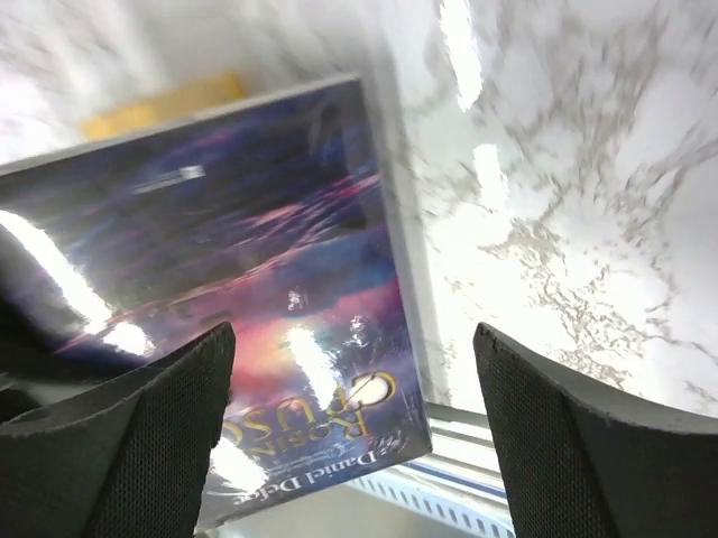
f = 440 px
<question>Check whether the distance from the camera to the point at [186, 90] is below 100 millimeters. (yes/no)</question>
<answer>no</answer>
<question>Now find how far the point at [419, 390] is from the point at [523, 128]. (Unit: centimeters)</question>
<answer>13.8 centimeters</answer>
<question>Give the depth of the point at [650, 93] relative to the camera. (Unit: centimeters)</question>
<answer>12.9 centimeters</answer>
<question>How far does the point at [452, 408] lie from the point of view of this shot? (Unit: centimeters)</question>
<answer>26.4 centimeters</answer>
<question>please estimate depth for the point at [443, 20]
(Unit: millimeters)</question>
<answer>147 millimeters</answer>
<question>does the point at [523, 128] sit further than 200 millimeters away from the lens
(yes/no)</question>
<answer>no</answer>
